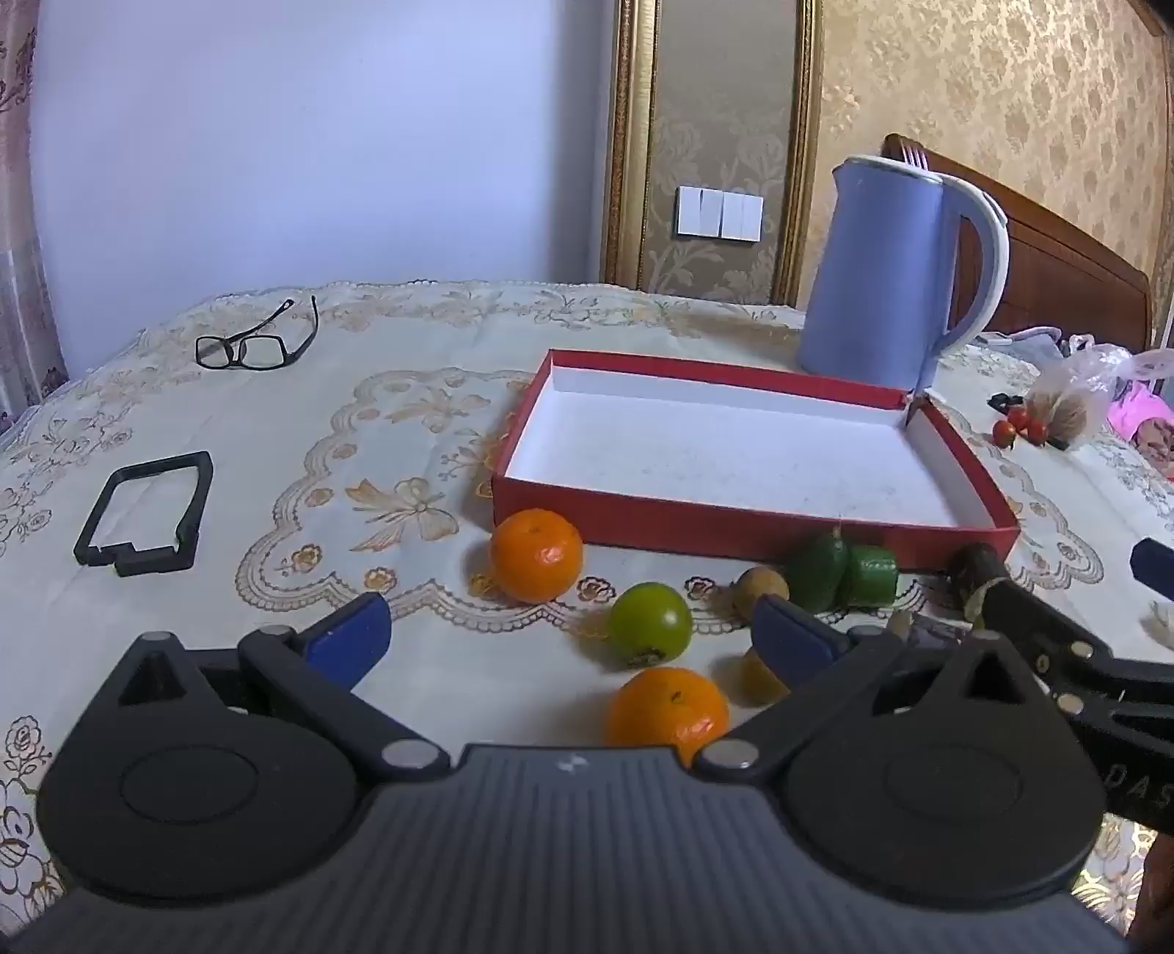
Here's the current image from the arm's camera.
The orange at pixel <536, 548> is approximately four centimetres in width.
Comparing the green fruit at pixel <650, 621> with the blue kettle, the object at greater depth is the blue kettle.
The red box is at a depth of thirty-six centimetres.
